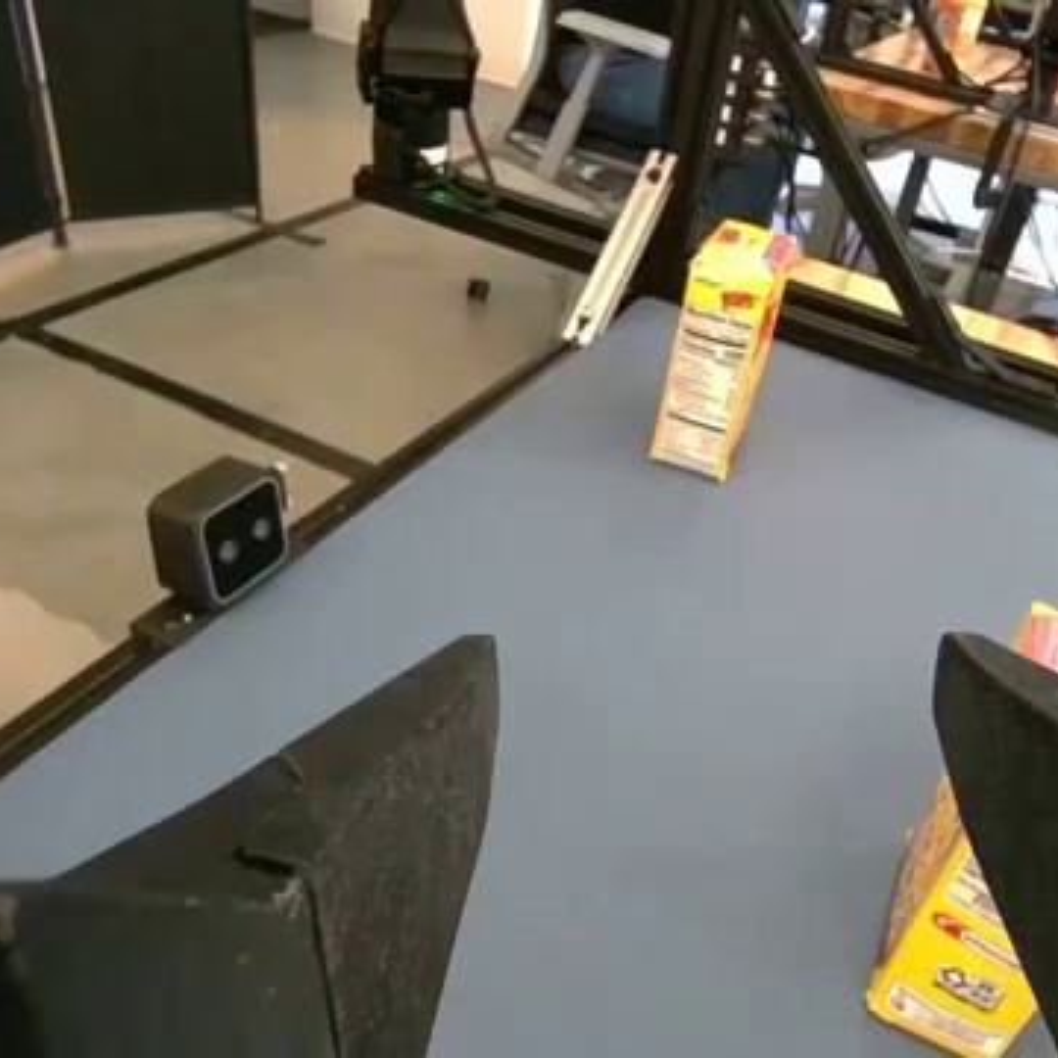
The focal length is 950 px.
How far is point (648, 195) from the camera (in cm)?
67.5
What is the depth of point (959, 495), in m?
0.57
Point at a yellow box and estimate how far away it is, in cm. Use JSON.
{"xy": [745, 263], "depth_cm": 47.7}
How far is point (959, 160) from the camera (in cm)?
155.8
